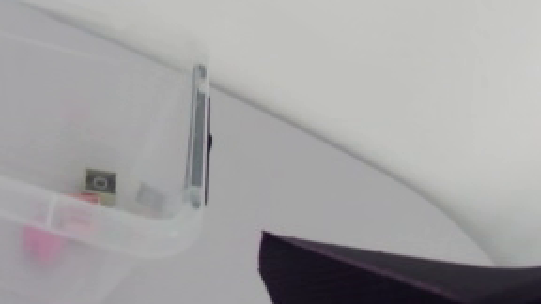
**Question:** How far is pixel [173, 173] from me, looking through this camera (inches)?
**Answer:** roughly 10.3 in

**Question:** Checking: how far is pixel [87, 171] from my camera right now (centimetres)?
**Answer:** roughly 37.0 cm

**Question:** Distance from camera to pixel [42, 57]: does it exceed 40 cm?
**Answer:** no

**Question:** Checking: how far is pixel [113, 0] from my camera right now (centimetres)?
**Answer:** roughly 53.3 cm

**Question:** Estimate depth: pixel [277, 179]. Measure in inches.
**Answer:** roughly 20.5 in

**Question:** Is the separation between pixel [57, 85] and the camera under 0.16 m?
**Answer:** no

